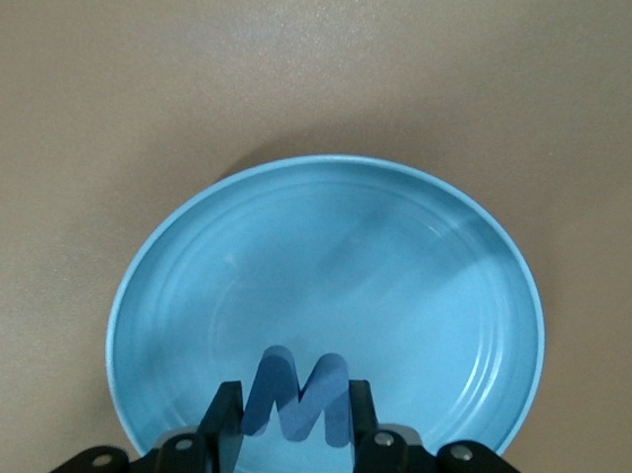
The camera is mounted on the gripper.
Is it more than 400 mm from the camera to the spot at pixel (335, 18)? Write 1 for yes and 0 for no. 0
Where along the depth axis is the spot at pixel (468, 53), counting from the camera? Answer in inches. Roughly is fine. 7 in
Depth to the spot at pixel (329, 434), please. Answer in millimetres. 143 mm
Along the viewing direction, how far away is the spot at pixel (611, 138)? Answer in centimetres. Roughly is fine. 20 cm
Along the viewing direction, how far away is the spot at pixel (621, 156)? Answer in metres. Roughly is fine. 0.20 m
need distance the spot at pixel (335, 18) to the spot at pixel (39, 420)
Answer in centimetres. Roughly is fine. 24 cm
